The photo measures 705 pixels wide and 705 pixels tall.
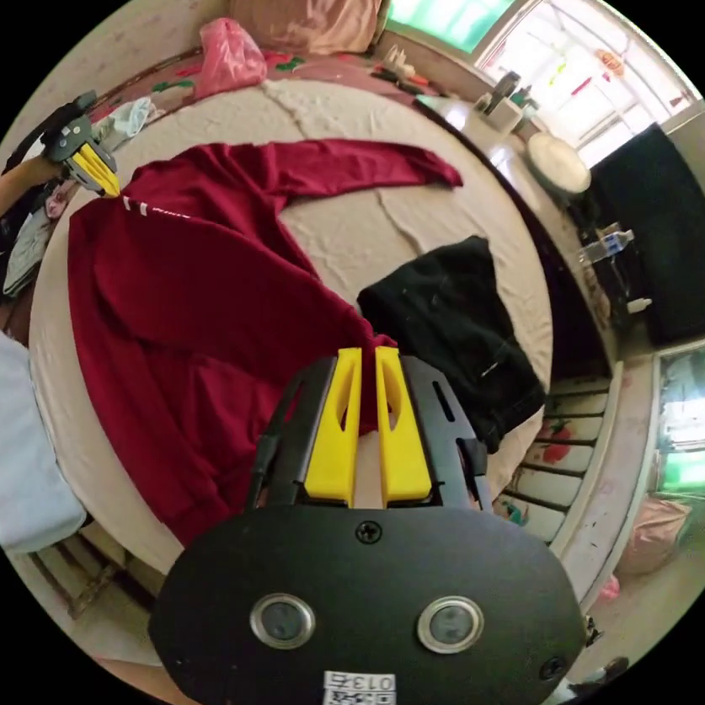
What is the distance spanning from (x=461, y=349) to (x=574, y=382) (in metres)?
0.891

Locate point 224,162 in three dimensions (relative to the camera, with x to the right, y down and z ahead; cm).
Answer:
(-23.0, -33.0, 29.8)

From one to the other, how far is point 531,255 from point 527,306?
176 mm

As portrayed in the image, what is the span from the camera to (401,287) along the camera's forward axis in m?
0.297

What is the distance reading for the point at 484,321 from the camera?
0.347 m

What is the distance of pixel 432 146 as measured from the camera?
0.463 m

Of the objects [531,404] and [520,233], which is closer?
[531,404]

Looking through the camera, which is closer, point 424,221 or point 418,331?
point 418,331

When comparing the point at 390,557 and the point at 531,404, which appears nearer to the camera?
the point at 390,557

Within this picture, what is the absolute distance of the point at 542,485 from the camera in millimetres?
533

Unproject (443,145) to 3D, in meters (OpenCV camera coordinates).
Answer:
(0.248, -0.586, 0.480)

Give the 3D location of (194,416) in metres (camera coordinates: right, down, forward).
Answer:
(-0.197, 0.079, 0.251)

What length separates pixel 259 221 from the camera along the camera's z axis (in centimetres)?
30.3

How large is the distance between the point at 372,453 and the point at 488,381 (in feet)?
0.667

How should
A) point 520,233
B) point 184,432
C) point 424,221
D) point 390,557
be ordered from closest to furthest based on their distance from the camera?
point 390,557 → point 184,432 → point 424,221 → point 520,233

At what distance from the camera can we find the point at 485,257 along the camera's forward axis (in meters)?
0.341

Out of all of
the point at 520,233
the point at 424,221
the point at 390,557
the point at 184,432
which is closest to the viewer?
the point at 390,557

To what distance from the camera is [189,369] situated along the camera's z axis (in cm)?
25.9

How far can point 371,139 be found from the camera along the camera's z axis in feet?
1.341

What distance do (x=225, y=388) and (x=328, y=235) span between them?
0.270 metres

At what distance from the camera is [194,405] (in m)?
0.253

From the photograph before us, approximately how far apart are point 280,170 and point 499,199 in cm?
58.1

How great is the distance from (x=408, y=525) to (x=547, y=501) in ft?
2.705
